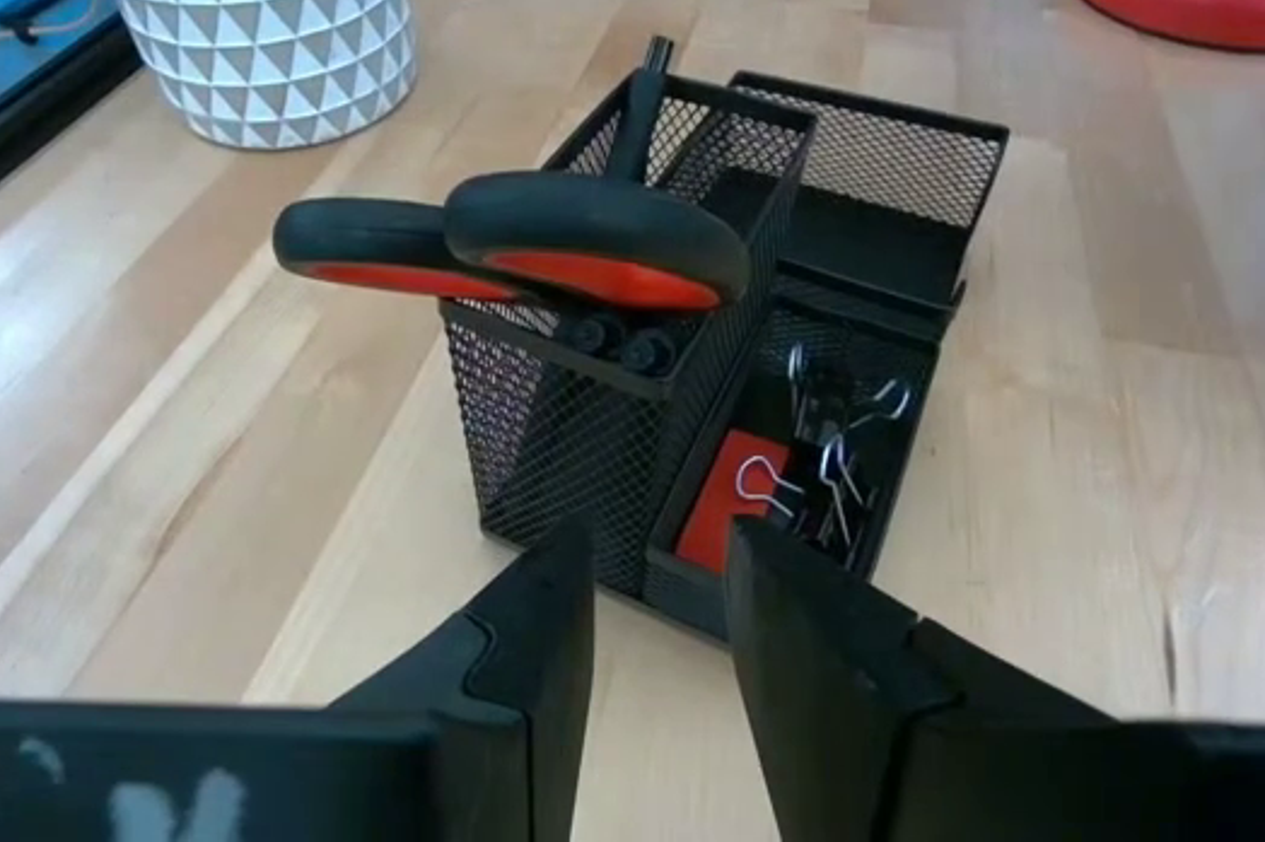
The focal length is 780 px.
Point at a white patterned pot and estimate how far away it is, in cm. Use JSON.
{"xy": [278, 49], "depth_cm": 33.5}
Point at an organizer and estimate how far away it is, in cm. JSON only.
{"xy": [578, 428], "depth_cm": 17.1}
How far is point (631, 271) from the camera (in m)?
0.108
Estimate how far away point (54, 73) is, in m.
0.394
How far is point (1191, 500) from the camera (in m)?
0.243
